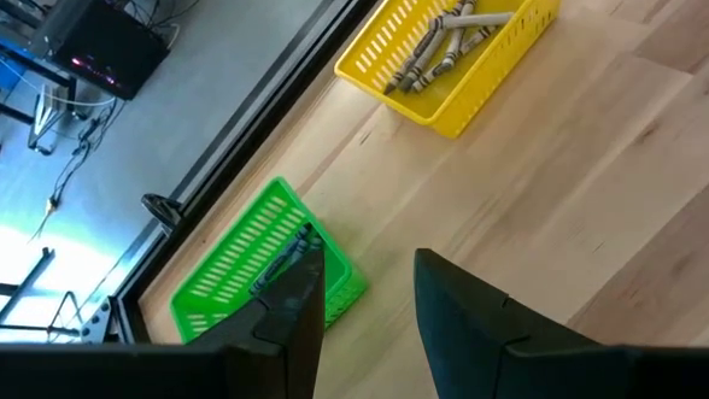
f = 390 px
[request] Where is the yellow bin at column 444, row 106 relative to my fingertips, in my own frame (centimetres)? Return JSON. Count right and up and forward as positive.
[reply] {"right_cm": 5.9, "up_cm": 2.6, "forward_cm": 16.6}
